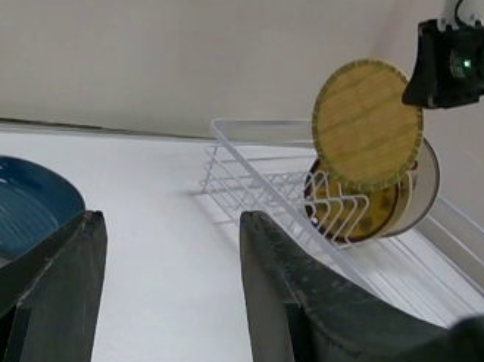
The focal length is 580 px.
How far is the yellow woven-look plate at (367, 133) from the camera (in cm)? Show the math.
True size ≈ 17.1 cm
Opposite edges: (340, 69), (394, 183)
Size in the image = √((394 - 340)² + (183 - 69)²) = 126 px
Distance from the camera = focal length × true size / size in the image = 580 × 17.1 / 126 = 78.7 cm
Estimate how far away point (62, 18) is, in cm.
79.5
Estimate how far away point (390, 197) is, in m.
0.827
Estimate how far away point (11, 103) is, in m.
0.834
